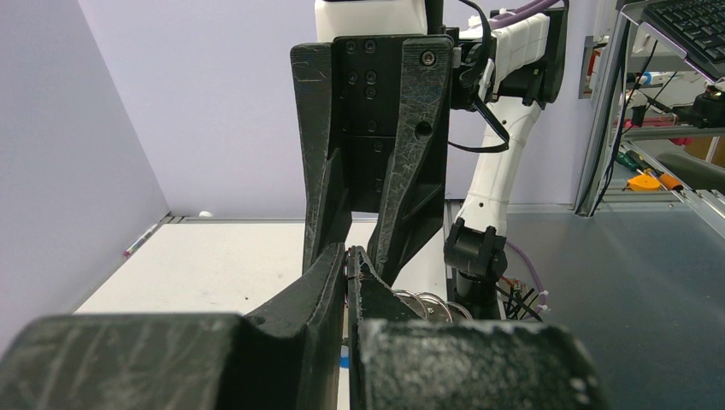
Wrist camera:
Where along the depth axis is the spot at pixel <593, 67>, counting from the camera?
I'd estimate 68.5 centimetres.
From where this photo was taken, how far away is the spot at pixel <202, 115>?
It's roughly 86.1 centimetres from the lens.
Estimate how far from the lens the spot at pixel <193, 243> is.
The camera is 86.1 centimetres from the spot at pixel <193, 243>.
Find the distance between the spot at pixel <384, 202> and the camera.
It's 16.9 centimetres away.
